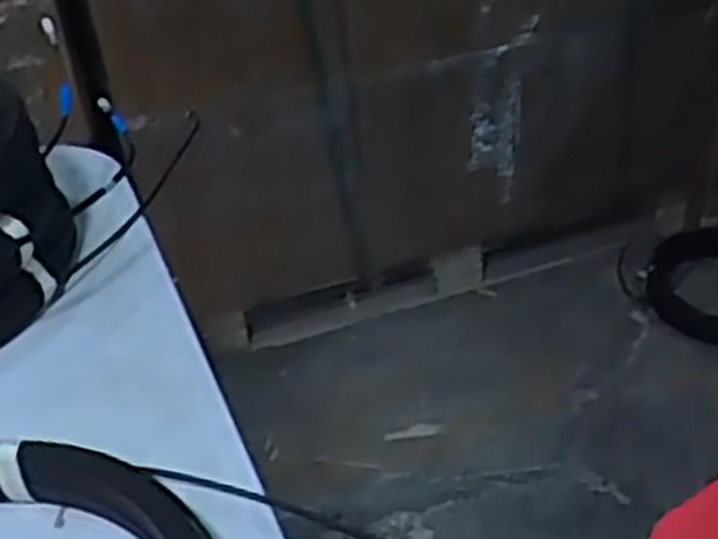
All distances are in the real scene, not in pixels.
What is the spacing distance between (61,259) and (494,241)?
1.21m

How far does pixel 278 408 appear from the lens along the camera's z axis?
1585 millimetres

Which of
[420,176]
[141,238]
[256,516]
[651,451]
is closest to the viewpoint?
[256,516]

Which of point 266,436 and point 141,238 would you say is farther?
point 266,436

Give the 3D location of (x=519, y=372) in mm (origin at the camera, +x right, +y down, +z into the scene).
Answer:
(259, 167, 1651)

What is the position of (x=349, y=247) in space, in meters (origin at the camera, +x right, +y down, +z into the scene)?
(-0.015, -0.036, 1.713)

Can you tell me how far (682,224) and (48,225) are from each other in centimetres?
149.0

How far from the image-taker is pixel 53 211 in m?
0.67

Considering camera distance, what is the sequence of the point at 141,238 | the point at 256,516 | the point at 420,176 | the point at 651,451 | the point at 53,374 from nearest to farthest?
the point at 256,516
the point at 53,374
the point at 141,238
the point at 651,451
the point at 420,176

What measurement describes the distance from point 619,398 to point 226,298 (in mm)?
643

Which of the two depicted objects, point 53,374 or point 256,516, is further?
point 53,374

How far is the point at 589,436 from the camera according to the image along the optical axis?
1.52 metres

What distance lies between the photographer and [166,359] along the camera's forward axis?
2.087ft

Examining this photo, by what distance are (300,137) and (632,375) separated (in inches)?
25.33

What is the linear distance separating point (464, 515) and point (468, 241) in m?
0.54

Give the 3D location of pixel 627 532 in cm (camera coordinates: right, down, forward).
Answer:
(36.7, 36.0, 138.6)

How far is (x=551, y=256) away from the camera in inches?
72.84

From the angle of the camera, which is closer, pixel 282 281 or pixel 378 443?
pixel 378 443

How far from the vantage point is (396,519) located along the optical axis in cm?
141.6

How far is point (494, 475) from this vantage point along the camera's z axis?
1466mm

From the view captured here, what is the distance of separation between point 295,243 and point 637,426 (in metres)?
0.60

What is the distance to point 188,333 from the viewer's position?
2.133 ft

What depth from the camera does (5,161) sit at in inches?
23.97
